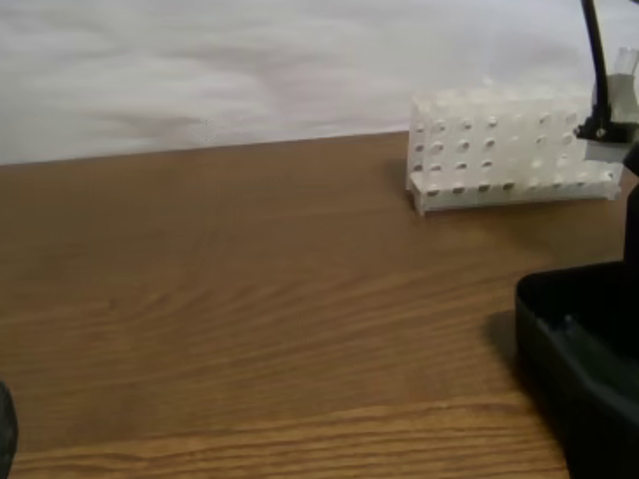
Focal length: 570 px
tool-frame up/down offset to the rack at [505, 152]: 9.5 centimetres down.
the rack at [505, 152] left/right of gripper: Right.
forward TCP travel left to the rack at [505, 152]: 38.4 centimetres.
